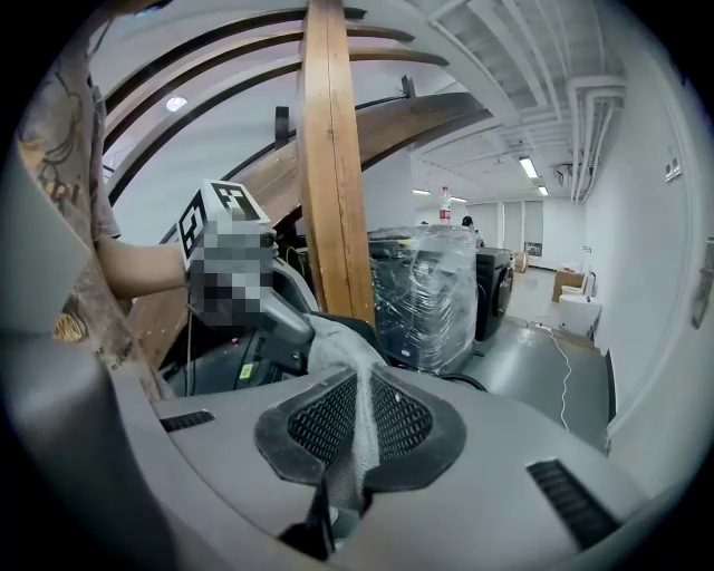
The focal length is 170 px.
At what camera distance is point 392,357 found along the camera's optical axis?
39.48 inches

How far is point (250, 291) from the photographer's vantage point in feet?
0.46

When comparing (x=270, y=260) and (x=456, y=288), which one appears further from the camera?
(x=456, y=288)

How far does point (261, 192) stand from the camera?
1.443 feet

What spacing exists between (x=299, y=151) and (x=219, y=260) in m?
0.49

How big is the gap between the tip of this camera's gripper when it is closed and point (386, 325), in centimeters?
87.0

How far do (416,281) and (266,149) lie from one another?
2016 millimetres

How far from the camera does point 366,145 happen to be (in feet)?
1.87

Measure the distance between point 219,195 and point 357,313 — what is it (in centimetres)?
44.6

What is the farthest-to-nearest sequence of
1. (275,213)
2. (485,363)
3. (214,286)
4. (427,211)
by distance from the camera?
(427,211)
(485,363)
(275,213)
(214,286)

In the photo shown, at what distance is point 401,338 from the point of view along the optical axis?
2.976ft

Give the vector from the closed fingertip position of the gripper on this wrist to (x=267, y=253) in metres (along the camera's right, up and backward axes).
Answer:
(-0.105, 0.088, -0.073)

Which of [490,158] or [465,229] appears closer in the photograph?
[465,229]

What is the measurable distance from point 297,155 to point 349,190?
24.9 cm

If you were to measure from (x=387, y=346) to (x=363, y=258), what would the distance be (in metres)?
0.71

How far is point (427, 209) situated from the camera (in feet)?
12.05

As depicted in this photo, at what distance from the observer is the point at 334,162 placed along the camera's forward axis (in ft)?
1.26

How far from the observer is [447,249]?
713 millimetres

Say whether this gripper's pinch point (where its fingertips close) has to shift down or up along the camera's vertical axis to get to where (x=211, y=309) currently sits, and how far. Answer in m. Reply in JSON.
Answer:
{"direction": "up", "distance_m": 0.025}

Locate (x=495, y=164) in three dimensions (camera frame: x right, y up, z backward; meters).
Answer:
(2.484, 2.246, -2.265)

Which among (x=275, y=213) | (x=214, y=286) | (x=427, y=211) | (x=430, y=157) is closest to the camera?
(x=214, y=286)

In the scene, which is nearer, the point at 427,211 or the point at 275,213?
the point at 275,213

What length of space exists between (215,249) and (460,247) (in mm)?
886

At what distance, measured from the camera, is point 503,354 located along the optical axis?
1.22 m

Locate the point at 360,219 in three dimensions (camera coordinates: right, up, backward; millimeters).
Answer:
(-7, 183, -456)

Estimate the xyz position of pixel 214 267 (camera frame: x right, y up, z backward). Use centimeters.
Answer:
(-13.3, 1.5, -12.2)

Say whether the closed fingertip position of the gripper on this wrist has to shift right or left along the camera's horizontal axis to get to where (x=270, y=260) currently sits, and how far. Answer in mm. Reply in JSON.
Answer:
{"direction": "left", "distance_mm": 104}
